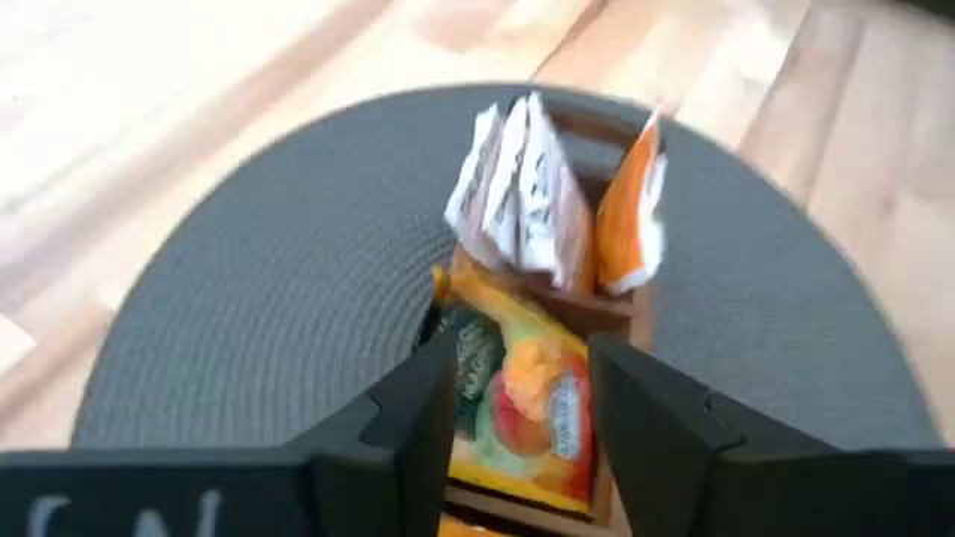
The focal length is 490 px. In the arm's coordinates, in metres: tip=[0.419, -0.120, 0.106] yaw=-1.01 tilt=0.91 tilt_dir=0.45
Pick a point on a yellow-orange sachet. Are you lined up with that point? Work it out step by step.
Yellow-orange sachet: at (523, 425)
Spot straight below the gripper: (492, 417)
Gap right in the picture ≈ 0.010 m
Gap up in the picture ≈ -0.001 m
Picture right, in the arm's axes = (cos(yaw), sin(yaw)) = (cos(-1.01), sin(-1.01)) = (0.532, -0.847)
Picture up, in the arm's axes = (-sin(yaw), cos(yaw)) = (0.847, 0.532)
Move = gap right * picture right + gap up * picture up = 0.010 * (0.532, -0.847) + (-0.001) * (0.847, 0.532) = (0.004, -0.009) m
New position = tip + move = (0.419, -0.120) + (0.004, -0.009) = (0.423, -0.129) m
Length of the move = sqrt(0.004^2 + (-0.009)^2) = 0.010 m
Lined up (within 0.02 m)? 0.010 < 0.02, so yes
